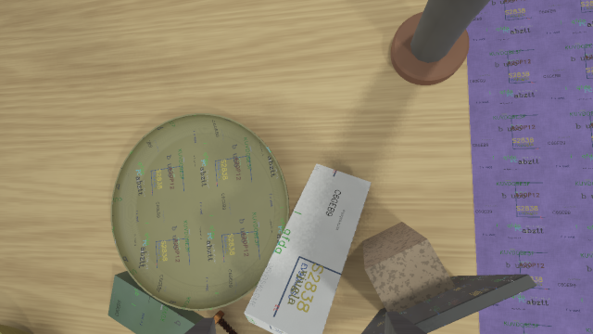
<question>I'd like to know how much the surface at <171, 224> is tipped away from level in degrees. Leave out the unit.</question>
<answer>0</answer>
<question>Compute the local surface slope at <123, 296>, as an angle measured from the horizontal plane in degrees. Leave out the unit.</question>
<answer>17</answer>
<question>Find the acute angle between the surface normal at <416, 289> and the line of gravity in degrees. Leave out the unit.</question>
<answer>0</answer>
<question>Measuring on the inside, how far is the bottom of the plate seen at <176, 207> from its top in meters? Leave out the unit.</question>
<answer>0.02</answer>
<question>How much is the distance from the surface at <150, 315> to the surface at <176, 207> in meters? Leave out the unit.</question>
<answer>0.16</answer>
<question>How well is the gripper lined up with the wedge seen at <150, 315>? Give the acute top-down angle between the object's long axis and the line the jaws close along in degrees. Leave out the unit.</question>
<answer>26</answer>
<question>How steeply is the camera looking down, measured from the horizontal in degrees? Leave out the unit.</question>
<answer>77</answer>
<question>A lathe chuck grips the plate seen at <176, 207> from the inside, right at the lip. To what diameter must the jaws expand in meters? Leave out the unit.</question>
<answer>0.26</answer>
